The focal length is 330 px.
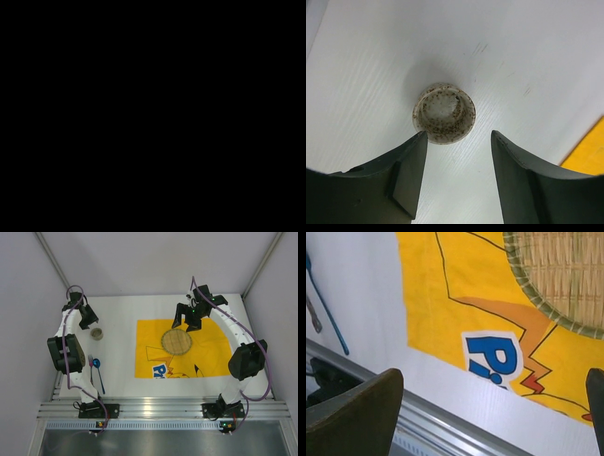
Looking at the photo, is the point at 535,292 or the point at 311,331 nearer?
the point at 535,292

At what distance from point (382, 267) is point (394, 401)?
33.4cm

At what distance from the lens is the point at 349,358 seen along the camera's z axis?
2.032 feet

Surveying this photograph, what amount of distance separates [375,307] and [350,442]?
411mm

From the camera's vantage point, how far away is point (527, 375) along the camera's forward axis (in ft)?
1.239

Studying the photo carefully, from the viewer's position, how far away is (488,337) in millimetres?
387

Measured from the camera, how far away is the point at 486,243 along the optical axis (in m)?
0.325

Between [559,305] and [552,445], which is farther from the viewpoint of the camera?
[552,445]

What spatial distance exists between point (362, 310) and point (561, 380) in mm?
317

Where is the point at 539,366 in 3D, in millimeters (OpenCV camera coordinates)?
(95, 26, 363)

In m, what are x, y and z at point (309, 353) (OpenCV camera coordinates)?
(-0.283, 0.018, 0.695)

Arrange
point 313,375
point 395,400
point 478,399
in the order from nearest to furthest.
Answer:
point 395,400, point 478,399, point 313,375

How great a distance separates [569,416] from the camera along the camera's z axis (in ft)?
1.210

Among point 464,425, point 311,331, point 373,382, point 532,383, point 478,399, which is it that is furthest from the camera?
point 311,331

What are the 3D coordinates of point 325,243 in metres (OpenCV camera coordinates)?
(-0.183, -0.145, 0.493)

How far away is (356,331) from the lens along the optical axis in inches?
21.92

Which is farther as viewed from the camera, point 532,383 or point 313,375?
point 313,375

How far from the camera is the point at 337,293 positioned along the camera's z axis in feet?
1.769

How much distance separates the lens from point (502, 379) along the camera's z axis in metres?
0.404

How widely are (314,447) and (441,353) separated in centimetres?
36.8

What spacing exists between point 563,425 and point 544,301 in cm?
16.7

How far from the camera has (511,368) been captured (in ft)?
1.272

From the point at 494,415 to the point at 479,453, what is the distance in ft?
0.316
